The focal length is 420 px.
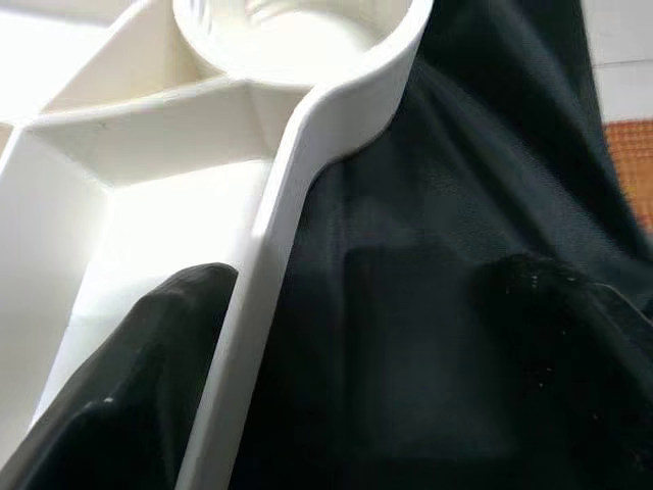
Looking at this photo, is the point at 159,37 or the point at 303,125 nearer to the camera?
the point at 303,125

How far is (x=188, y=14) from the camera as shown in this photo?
0.100 meters

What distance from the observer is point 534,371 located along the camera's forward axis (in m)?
0.082

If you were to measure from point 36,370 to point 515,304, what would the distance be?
0.375 feet

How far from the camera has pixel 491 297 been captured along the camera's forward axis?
9.9cm

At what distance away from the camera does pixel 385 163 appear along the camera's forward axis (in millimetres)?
115

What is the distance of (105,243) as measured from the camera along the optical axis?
0.119 m

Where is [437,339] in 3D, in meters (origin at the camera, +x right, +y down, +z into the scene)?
(0.025, 0.022, 0.097)

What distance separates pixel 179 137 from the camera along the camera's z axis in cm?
10.6

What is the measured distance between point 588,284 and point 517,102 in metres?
0.062

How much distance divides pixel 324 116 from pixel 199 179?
0.054 meters

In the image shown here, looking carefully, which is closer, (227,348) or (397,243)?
(227,348)

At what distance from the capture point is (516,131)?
0.115 meters

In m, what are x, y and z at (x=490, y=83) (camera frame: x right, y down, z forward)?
(0.046, -0.046, 0.117)

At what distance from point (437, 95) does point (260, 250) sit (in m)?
0.079

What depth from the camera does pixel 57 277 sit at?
0.108 metres

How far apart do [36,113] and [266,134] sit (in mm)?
55

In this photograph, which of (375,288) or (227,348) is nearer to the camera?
(227,348)

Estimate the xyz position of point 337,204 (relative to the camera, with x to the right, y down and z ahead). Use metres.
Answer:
(0.002, -0.011, 0.111)

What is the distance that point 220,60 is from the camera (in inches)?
3.56
